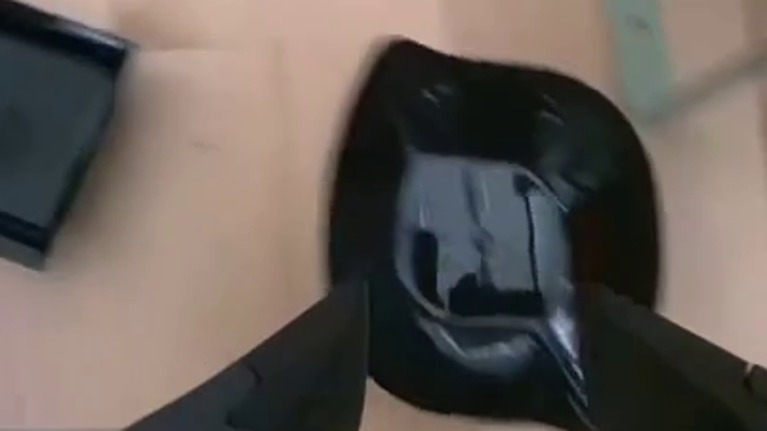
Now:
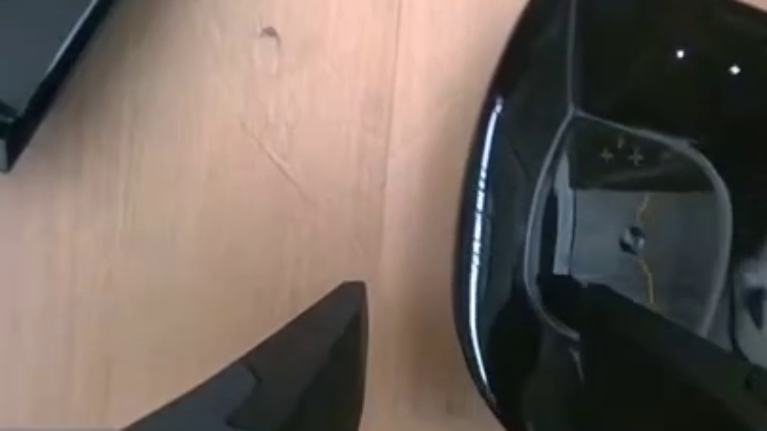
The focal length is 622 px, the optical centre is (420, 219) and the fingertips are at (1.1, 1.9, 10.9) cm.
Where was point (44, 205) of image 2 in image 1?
[72, 288]
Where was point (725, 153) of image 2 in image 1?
[539, 164]
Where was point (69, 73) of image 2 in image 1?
[74, 198]
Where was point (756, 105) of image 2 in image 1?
[549, 131]
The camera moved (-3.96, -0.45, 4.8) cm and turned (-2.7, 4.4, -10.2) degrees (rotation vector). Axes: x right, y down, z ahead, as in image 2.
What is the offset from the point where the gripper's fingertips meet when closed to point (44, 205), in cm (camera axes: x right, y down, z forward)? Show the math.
In image 1: (72, 288)
Lens distortion: small
With the camera's turn undone = (72, 288) rotated by (2.7, -4.4, 10.2) degrees = (3, 191)
Parallax in x = 3 − 44 = -41 px
Pixels from centre = 3 − 420 = -417 px
Depth = (focal length × move right − pixels from centre × move ahead) / parallax = (622 × (-3.96) − (-417) × 4.8) / (-41) = (-2463.12 − (-2001.6)) / (-41) = -461.52 / (-41) = 11.3 cm
Right of the camera = (x − centre x) × depth / focal length = (44 − 420) × 11.3 / 622 = -6.8 cm
Down from the camera = (y − centre y) × depth / focal length = (205 − 219) × 11.3 / 622 = -0.3 cm
Offset = (right, down, depth) − fingertips = (-6.8, -0.3, 11.3) − (1.1, 1.9, 10.9) = (-7.9, -2.2, 0.4) cm
Would closing now pinch that exact spot? no
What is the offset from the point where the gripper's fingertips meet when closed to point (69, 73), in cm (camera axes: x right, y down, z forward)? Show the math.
In image 1: (74, 198)
Lens distortion: small
With the camera's turn undone = (74, 198) rotated by (2.7, -4.4, 10.2) degrees = (19, 98)
Parallax in x = 19 − 69 = -50 px
Pixels from centre = 19 − 420 = -401 px
Depth = (focal length × move right − pixels from centre × move ahead) / parallax = (622 × (-3.96) − (-401) × 4.8) / (-50) = (-2463.12 − (-1924.8)) / (-50) = -538.32 / (-50) = 10.8 cm
Right of the camera = (x − centre x) × depth / focal length = (69 − 420) × 10.8 / 622 = -6.1 cm
Down from the camera = (y − centre y) × depth / focal length = (73 − 219) × 10.8 / 622 = -2.5 cm
Offset = (right, down, depth) − fingertips = (-6.1, -2.5, 10.8) − (1.1, 1.9, 10.9) = (-7.2, -4.4, -0.1) cm
Would closing now pinch that exact spot? no
